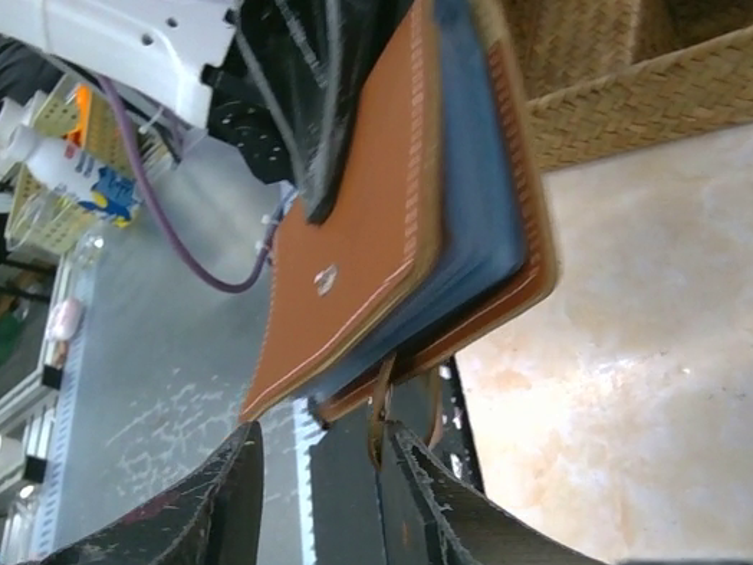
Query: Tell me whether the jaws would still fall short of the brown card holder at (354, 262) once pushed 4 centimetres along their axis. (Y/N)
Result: N
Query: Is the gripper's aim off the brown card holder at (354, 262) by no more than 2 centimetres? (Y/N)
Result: N
